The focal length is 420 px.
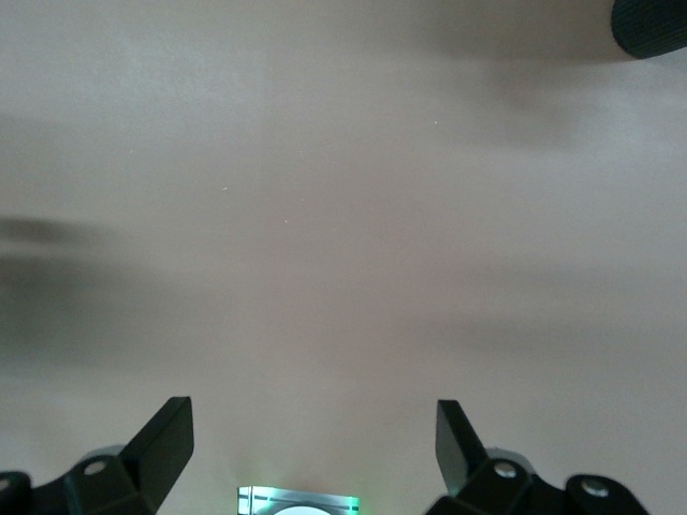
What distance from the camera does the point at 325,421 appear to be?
62.9cm

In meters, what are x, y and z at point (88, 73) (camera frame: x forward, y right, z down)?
(0.519, -0.325, -0.235)

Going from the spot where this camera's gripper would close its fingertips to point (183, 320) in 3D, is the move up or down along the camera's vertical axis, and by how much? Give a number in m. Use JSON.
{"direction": "down", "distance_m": 0.028}

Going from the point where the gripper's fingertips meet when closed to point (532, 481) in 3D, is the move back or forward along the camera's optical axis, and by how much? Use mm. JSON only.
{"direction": "back", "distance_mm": 60}

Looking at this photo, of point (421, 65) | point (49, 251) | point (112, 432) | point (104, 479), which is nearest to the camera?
point (104, 479)

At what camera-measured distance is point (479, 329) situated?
22.93 inches

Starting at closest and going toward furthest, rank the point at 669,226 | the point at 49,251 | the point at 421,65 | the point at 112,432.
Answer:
the point at 421,65 < the point at 669,226 < the point at 49,251 < the point at 112,432

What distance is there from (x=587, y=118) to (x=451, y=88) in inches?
6.83

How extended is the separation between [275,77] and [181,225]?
231 millimetres

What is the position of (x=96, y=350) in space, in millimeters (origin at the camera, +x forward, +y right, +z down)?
(615, -374, 136)

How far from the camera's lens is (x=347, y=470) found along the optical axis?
0.650m

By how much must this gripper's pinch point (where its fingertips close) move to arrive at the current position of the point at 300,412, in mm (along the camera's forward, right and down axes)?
(463, -59, 173)

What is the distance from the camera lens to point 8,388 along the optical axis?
0.638 meters

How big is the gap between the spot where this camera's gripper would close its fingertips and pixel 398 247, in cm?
41.0

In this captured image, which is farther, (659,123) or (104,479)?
(659,123)

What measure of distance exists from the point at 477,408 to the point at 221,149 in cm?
51.4

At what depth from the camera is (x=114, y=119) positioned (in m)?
0.532

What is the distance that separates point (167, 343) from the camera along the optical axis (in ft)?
1.994

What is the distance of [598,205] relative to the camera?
1.752 ft

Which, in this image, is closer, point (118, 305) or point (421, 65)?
point (421, 65)

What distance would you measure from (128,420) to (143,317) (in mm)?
180

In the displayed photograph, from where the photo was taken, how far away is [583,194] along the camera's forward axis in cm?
53.1

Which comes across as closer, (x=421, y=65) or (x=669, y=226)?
(x=421, y=65)

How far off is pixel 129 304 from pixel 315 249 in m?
0.283

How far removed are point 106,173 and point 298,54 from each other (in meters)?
0.298

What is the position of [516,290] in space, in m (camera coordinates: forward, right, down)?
(0.566, 0.233, 0.042)

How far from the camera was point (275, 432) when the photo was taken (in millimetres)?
638
